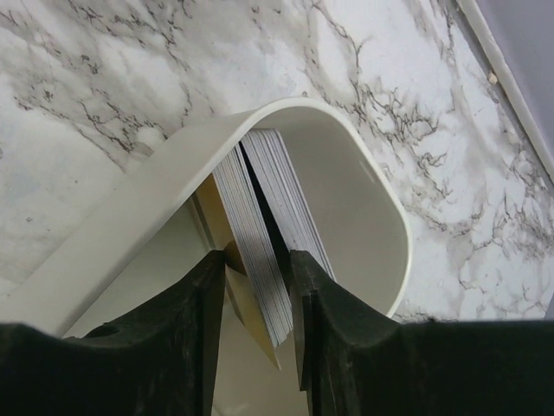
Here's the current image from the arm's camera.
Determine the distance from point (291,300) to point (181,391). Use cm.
6.7cm
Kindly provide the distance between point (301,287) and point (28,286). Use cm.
11.3cm
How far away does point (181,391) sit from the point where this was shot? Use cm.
7.8cm
